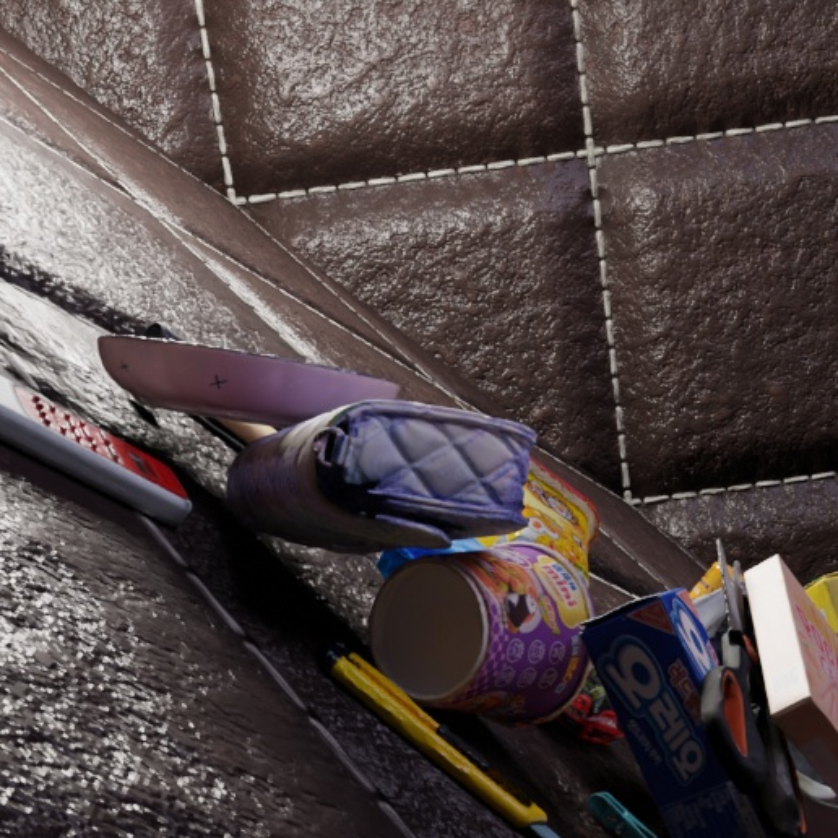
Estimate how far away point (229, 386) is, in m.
0.928
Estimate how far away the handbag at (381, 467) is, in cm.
85.5
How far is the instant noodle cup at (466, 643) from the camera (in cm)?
85.5
